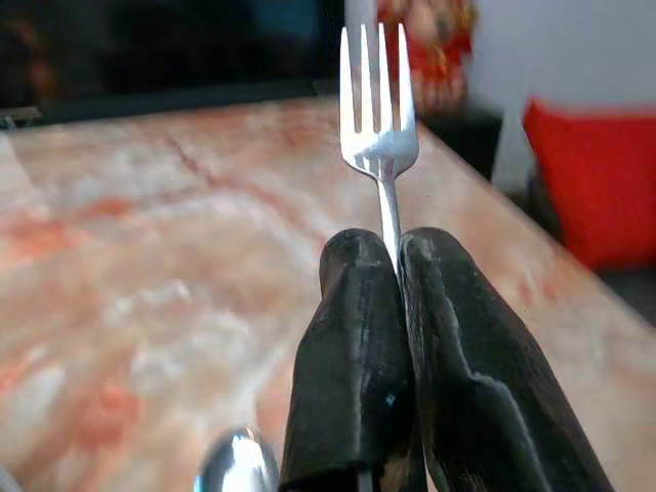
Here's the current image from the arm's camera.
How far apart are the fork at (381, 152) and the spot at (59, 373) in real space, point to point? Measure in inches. 10 in
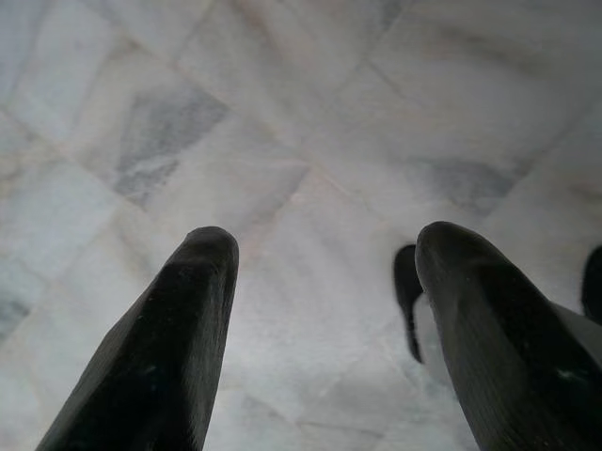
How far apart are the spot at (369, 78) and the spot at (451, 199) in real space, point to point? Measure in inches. 10 in
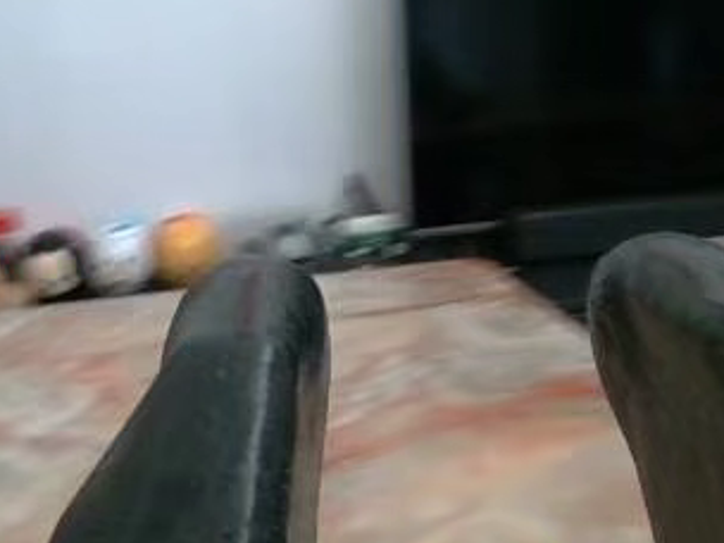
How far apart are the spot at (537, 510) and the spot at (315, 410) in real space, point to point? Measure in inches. 18 in
